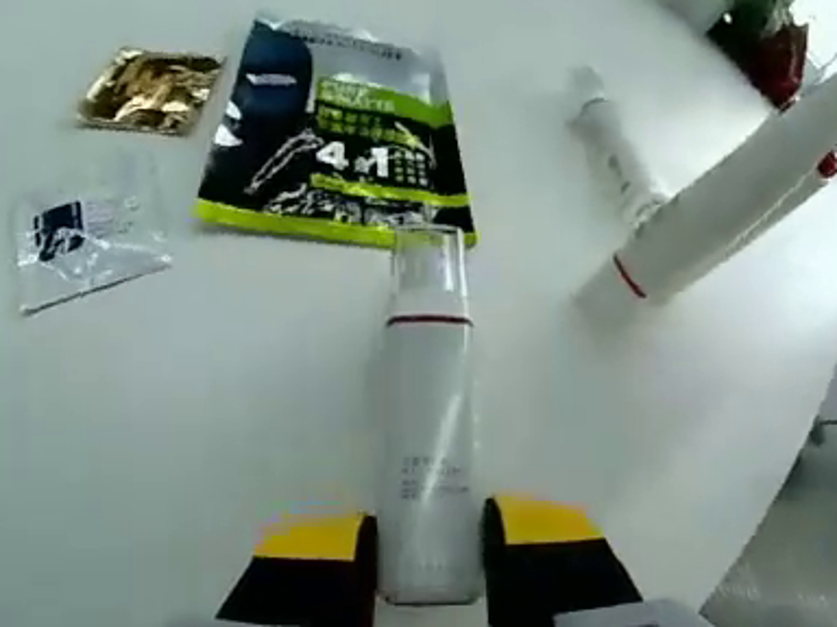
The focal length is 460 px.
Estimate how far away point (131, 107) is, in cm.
17.6
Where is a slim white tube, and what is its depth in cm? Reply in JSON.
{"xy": [613, 168], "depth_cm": 26.1}
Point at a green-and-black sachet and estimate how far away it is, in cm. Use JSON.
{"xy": [336, 136], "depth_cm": 20.5}
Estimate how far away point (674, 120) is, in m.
0.37
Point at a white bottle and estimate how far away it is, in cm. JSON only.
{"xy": [426, 423], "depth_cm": 11.6}
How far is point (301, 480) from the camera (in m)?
0.14
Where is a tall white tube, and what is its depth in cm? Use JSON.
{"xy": [755, 179], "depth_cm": 12.2}
